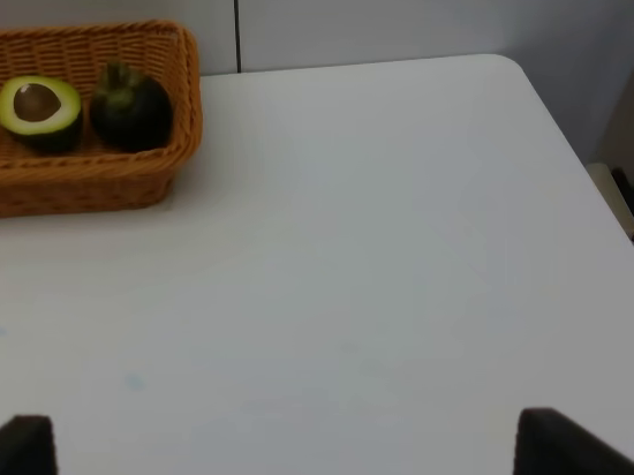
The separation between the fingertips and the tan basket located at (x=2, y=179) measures 16.2 in.
